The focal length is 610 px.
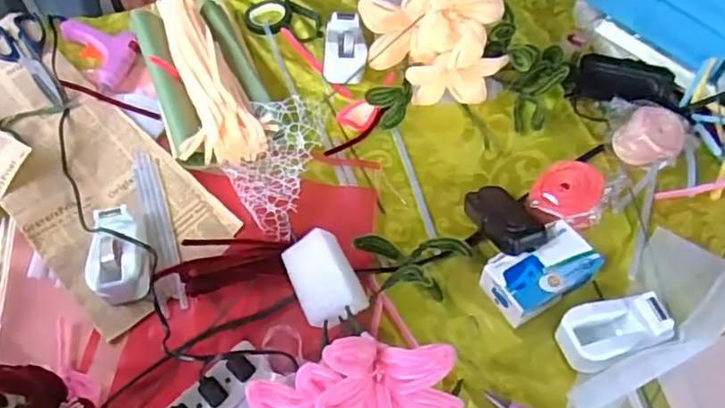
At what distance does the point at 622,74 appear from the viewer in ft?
2.595

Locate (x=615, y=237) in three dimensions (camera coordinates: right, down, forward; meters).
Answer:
(0.270, 0.035, 0.676)

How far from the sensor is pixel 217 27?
0.822 metres

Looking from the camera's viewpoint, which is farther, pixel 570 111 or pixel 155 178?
pixel 570 111

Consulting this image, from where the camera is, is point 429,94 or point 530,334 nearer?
point 530,334

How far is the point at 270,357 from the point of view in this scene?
58.1cm

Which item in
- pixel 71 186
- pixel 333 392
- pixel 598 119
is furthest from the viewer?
pixel 598 119

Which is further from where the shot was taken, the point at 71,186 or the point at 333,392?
the point at 71,186

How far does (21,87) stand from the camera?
0.756m

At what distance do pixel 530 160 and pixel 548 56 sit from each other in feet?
0.467

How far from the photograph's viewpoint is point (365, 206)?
0.698 metres

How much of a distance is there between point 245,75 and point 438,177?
280 millimetres

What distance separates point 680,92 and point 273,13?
1.754ft

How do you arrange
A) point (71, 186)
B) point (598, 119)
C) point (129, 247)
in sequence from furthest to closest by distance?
point (598, 119), point (71, 186), point (129, 247)

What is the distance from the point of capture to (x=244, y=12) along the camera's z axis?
0.854m

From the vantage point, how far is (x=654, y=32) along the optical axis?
0.793 metres

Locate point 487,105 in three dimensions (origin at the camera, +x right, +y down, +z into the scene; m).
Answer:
(0.157, -0.125, 0.785)

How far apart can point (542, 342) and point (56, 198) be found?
0.555 meters

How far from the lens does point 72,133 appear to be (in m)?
0.721

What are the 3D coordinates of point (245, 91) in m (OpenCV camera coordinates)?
(-0.147, -0.140, 0.755)

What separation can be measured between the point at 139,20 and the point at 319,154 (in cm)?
32.3

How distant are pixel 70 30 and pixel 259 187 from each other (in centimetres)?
36.7

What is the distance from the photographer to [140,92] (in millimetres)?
783
